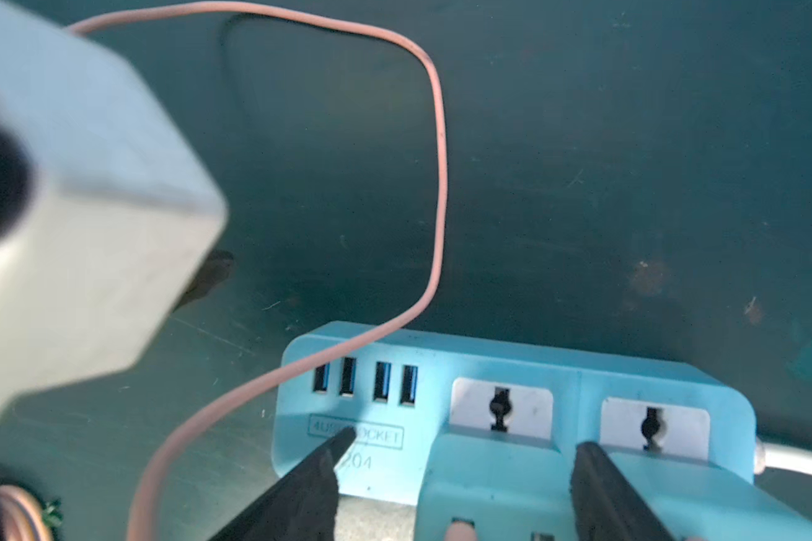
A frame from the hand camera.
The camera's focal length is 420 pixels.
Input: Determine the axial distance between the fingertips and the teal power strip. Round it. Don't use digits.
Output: Four centimetres.
